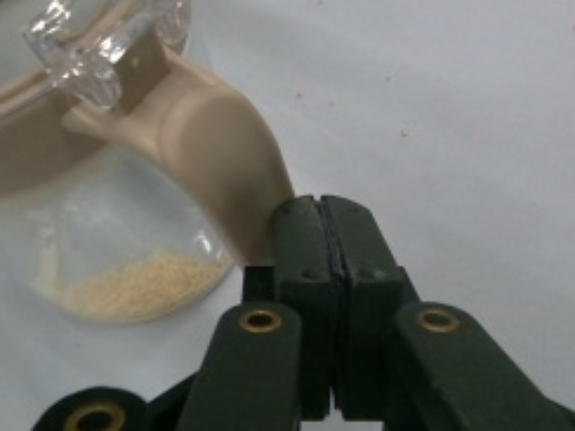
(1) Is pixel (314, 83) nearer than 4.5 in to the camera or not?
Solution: No.
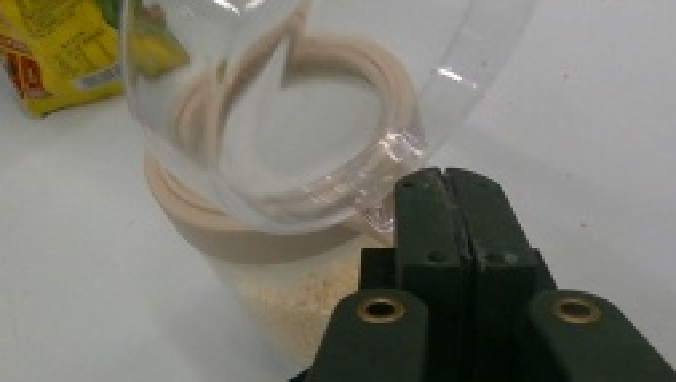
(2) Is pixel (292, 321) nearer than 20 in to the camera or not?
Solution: Yes.
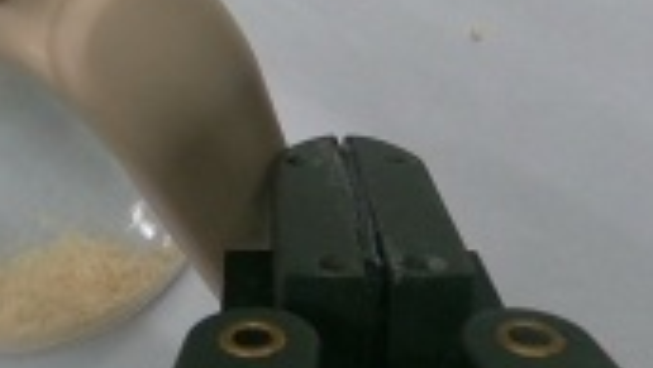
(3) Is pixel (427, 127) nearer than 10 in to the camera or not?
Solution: Yes.
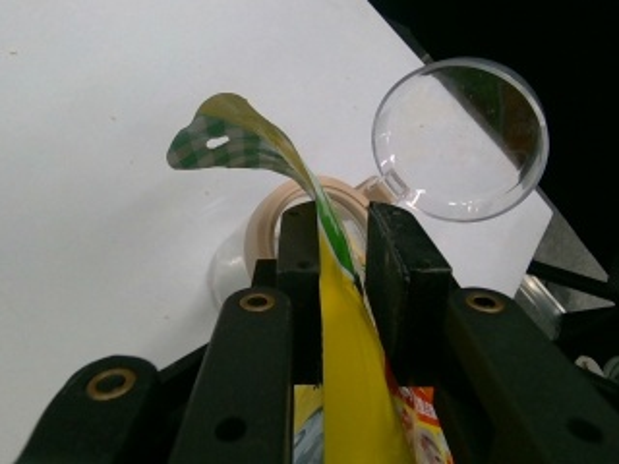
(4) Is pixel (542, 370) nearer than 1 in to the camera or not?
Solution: No.
